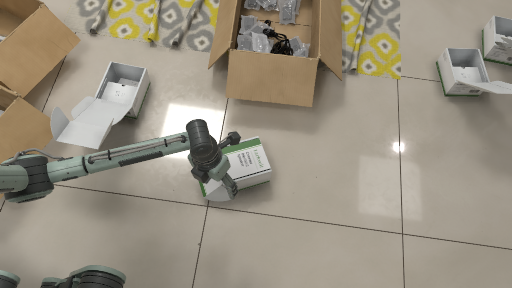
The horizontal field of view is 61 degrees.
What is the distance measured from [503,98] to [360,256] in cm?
83.1

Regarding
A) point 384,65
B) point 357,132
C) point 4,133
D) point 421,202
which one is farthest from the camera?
point 384,65

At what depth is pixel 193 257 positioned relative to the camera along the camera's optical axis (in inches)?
48.95

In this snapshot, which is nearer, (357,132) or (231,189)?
(231,189)

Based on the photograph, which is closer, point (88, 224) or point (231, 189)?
point (231, 189)

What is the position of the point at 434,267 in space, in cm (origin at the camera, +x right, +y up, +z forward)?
(52.7, -36.4, 127.2)

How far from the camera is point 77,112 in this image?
1.27m

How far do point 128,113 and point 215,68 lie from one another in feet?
1.16

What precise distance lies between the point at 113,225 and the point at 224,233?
32.8cm

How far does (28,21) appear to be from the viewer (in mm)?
1384

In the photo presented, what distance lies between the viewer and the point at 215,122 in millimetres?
1454

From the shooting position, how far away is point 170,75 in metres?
1.53

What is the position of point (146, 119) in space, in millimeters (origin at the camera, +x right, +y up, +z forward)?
(-367, 82, 1443)

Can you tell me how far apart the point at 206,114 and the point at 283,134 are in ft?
0.89

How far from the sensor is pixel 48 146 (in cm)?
137.7

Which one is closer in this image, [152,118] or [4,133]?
[4,133]

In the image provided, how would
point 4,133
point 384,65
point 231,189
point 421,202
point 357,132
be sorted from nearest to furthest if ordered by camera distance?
point 231,189 < point 4,133 < point 421,202 < point 357,132 < point 384,65

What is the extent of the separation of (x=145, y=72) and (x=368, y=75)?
795 millimetres

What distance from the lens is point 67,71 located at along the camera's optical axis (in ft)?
4.96

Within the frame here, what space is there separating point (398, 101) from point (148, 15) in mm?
988

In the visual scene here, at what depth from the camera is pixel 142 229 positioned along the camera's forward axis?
127.2 centimetres

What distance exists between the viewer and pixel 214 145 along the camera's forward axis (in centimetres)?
92.1

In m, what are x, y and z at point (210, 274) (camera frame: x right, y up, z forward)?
(-0.129, -0.371, 1.224)
